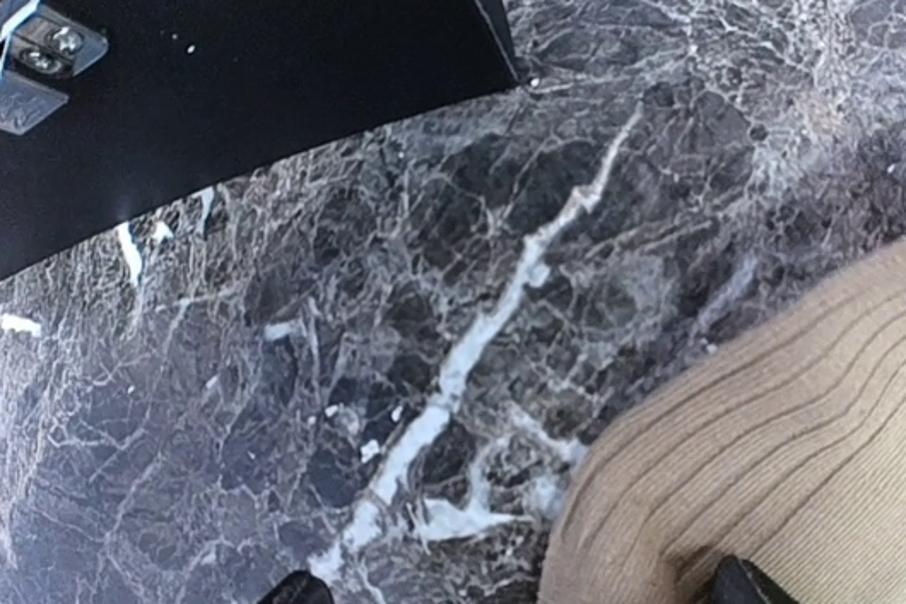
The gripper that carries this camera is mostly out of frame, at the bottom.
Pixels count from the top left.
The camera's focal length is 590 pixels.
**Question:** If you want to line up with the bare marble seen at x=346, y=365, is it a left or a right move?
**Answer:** left

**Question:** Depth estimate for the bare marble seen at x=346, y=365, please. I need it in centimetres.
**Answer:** 11.9 cm

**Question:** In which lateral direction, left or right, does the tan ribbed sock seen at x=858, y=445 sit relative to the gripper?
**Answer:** right

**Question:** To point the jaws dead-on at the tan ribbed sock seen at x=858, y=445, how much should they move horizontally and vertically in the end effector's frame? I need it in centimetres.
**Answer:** right: 6.0 cm / up: 2.3 cm

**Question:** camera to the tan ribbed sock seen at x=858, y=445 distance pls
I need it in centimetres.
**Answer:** 8.9 cm

